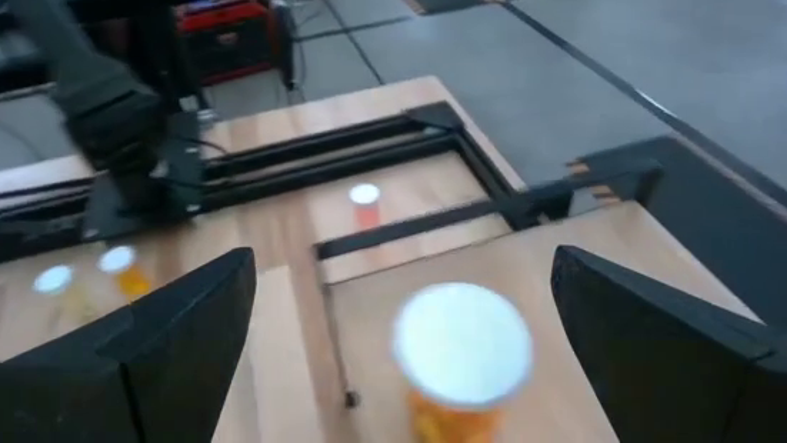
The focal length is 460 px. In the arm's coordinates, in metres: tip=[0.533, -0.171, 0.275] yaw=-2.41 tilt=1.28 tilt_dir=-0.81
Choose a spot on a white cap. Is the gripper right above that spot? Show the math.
White cap: pixel (463, 340)
Where the gripper would land: (414, 399)
Error right in the picture: about 0.018 m
Error up in the picture: about 0.017 m
Picture right, in the arm's axes = (cos(yaw), sin(yaw)) = (cos(-2.41), sin(-2.41)) = (-0.744, -0.668)
Picture up, in the arm's axes = (-sin(yaw), cos(yaw)) = (0.668, -0.744)
Move = error right * picture right + error up * picture up = 0.018 * (-0.744, -0.668) + 0.017 * (0.668, -0.744) = (-0.002, -0.025) m
New position = tip + move = (0.533, -0.171) + (-0.002, -0.025) = (0.531, -0.196) m
Distance to move = sqrt((-0.002)^2 + (-0.025)^2) = 0.025 m
Lined up (within 0.02 m)? 0.025 >= 0.02, so no
